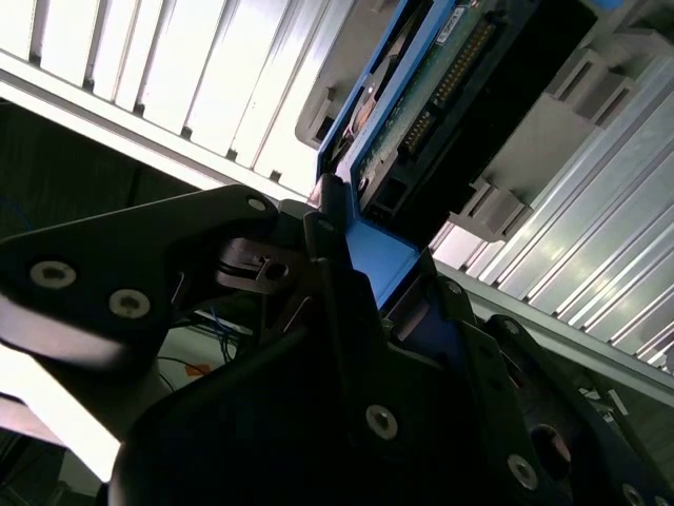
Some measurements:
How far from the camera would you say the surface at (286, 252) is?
approximately 0.109 meters
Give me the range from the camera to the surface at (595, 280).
approximately 0.407 meters
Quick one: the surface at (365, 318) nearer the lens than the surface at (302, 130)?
yes
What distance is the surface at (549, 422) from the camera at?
approximately 0.098 meters
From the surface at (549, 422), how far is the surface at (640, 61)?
approximately 0.320 meters
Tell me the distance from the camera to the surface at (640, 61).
approximately 0.301 meters
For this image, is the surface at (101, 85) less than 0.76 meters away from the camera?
yes
